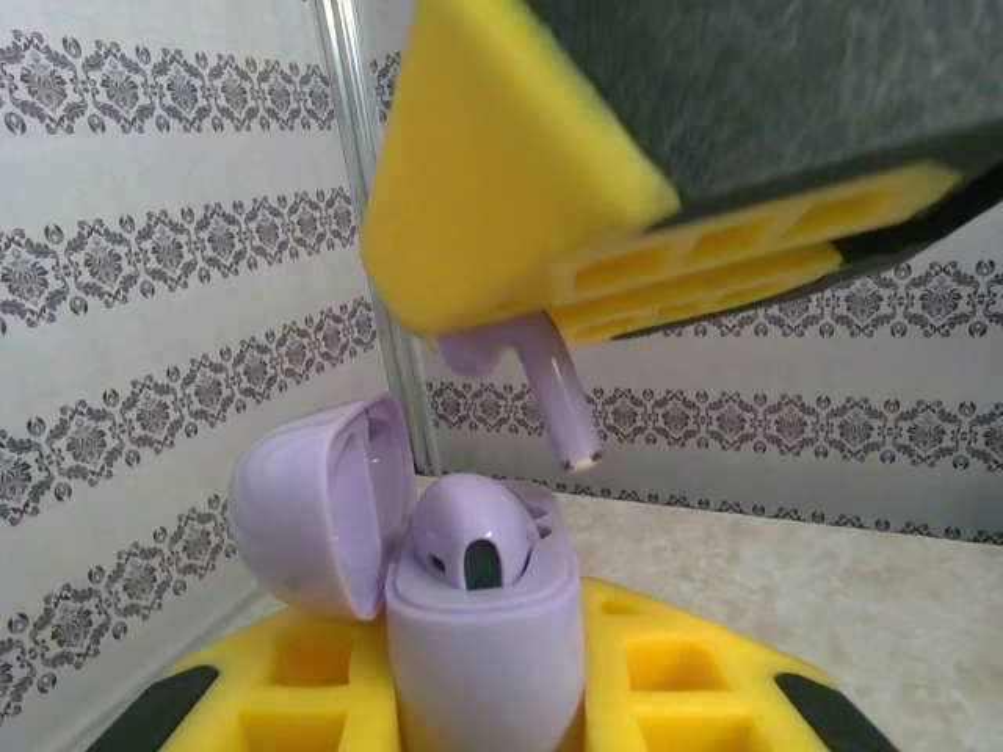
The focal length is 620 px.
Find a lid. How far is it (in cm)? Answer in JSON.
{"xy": [322, 489], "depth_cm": 6.1}
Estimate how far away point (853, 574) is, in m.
0.523
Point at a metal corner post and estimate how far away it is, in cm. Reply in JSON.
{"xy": [347, 50], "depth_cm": 70.5}
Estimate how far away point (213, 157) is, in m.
0.587
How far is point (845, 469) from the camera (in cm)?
63.4
